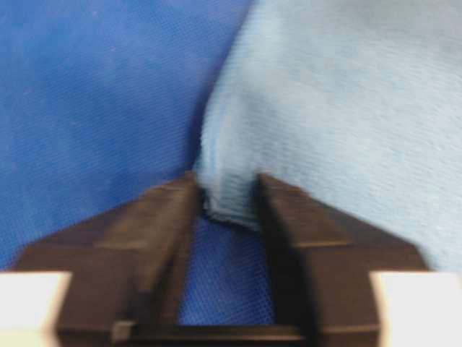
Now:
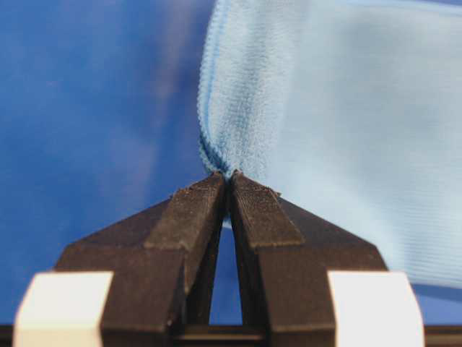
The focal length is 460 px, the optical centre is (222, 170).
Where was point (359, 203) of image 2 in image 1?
out of view
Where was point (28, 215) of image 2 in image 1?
[79, 122]
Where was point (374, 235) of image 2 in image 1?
out of view
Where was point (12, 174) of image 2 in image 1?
[64, 57]
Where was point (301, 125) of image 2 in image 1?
out of view
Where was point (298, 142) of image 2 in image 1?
out of view
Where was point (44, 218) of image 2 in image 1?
[103, 131]
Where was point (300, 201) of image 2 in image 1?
out of view
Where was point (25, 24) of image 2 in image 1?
out of view
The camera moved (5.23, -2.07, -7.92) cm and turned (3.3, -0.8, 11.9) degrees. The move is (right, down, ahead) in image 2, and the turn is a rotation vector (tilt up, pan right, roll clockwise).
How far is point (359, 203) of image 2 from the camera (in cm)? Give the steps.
In image 1: out of view, so can't triangulate
Depth ≈ 20.3 cm
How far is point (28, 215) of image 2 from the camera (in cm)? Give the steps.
In image 1: (79, 122)
Lens distortion: small
Without the rotation = (79, 122) rotated by (-3.3, 0.8, -11.9) degrees = (82, 178)
Disparity in x = 82 − 28 = 54 px
Pixels from centre = 82 − 222 = -140 px
Depth = (focal length × move right − pixels from centre × move ahead) ÷ disparity = (460 × 5.23 − (-140) × (-7.92)) ÷ 54 = (2405.8 − 1108.8) ÷ 54 = 1297 ÷ 54 = 24.0 cm
